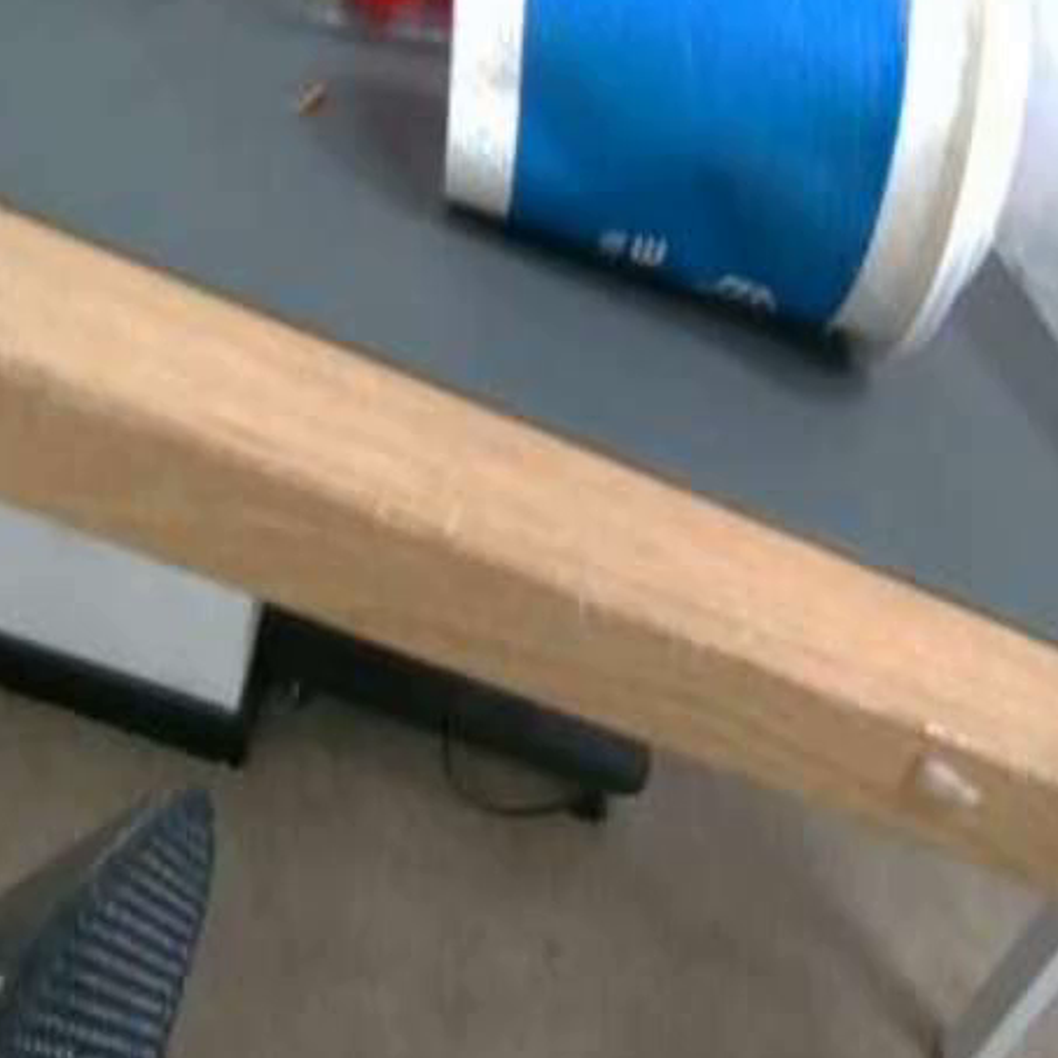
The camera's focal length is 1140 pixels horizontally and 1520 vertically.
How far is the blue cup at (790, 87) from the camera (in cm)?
23.8
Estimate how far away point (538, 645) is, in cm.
19.4
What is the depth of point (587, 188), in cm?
24.1
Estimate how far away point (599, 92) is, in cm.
23.1
